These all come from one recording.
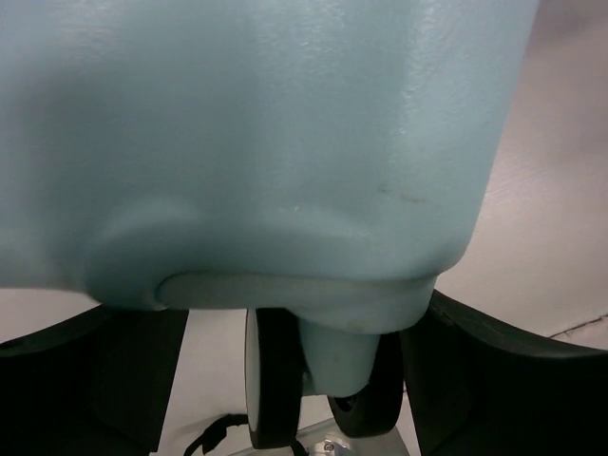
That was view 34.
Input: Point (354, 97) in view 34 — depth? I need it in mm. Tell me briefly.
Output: Roughly 64 millimeters.
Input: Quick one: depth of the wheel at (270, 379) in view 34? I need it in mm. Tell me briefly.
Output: Estimated at 106 millimeters.
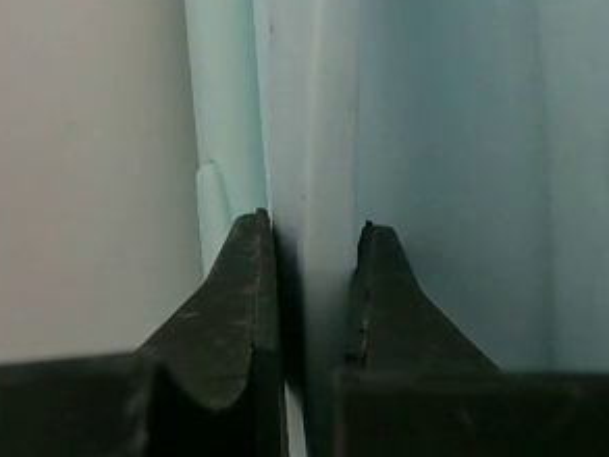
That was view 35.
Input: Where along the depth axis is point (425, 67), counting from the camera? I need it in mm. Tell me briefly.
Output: Looks like 161 millimeters.
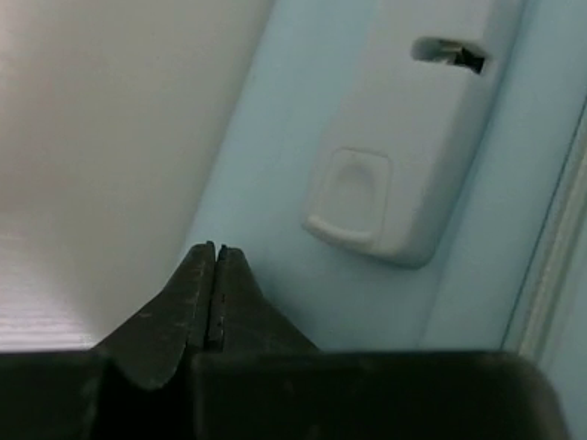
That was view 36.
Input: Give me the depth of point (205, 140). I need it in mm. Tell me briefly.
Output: It's roughly 190 millimeters from the lens.
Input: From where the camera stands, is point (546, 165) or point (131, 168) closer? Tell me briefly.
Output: Point (546, 165) is in front.
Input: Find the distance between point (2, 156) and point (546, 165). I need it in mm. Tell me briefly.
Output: They're about 132 millimeters apart.
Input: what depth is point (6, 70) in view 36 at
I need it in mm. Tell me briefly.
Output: Estimated at 142 millimeters.
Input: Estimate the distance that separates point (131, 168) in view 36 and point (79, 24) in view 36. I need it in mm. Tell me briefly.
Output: About 45 millimeters, straight-line.
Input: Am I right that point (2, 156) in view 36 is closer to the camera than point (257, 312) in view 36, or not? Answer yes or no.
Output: No.
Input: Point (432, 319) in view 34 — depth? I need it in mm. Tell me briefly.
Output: That's 101 millimeters.
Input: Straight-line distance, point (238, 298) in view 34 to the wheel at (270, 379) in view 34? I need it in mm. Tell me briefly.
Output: roughly 36 millimeters
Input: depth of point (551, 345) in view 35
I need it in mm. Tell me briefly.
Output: About 163 millimeters.
